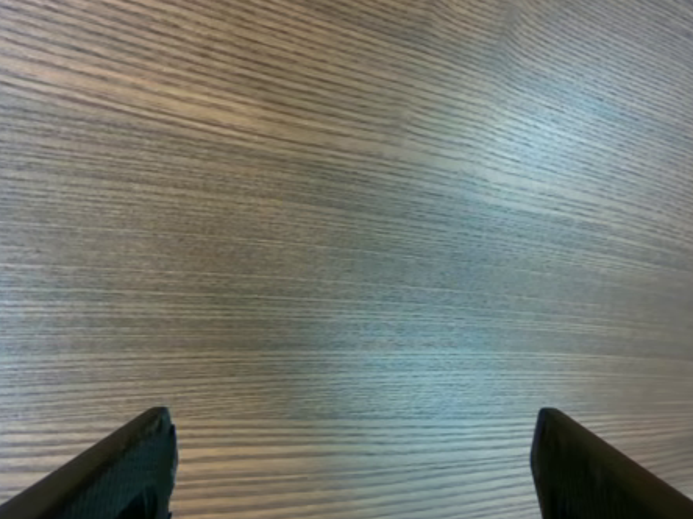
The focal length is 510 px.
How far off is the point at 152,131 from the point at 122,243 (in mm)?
41

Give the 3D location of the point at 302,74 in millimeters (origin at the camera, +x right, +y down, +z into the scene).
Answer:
(-16, -66, 178)

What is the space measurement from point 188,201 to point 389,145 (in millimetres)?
80

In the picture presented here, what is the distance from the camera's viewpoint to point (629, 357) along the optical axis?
0.327 metres

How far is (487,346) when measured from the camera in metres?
0.269

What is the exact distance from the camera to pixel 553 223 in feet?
0.831

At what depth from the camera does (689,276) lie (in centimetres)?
31.8

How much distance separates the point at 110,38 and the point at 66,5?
1.3 cm

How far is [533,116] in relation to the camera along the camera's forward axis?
0.223 m

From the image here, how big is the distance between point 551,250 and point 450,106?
0.102 m

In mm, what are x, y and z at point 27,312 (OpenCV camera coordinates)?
(-109, 18, 174)

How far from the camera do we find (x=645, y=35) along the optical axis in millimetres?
230

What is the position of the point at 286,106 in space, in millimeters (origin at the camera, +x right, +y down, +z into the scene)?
(-21, -55, 180)

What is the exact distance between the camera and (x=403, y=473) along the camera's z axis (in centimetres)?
28.3

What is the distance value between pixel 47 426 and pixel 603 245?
276mm

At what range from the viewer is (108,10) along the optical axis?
14.9 centimetres

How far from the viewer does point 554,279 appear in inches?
10.62

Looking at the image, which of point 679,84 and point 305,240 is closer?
point 305,240

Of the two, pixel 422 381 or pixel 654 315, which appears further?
pixel 654 315

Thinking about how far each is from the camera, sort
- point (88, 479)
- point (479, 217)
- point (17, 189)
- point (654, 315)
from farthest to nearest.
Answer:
1. point (654, 315)
2. point (479, 217)
3. point (17, 189)
4. point (88, 479)

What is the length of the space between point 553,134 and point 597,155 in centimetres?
3.3

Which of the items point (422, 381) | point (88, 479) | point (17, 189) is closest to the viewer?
point (88, 479)

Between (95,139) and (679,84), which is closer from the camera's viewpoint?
(95,139)
